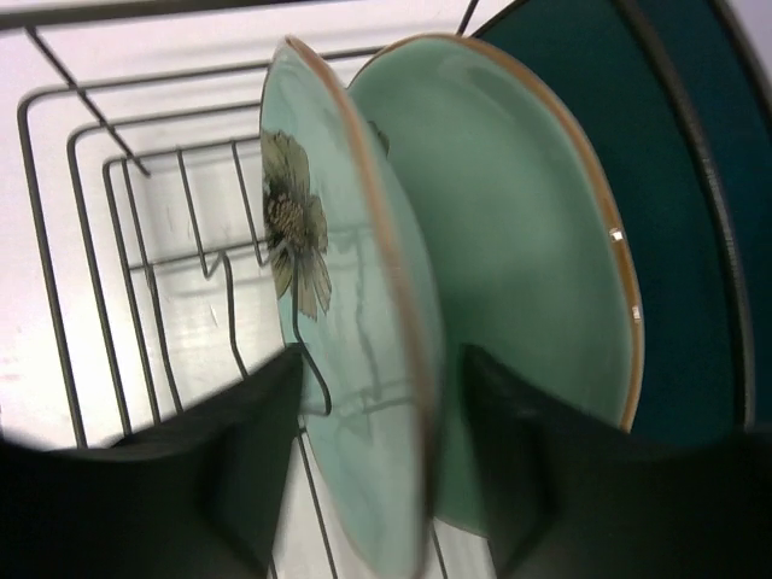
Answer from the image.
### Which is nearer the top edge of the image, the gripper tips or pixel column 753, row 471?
The gripper tips.

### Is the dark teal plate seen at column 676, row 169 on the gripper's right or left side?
Right.

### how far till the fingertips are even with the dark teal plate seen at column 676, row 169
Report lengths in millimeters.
28mm.

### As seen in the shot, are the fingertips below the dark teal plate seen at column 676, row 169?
Yes.

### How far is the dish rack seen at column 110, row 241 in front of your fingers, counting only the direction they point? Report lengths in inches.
4.5in.

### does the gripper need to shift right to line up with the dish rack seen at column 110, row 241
No.

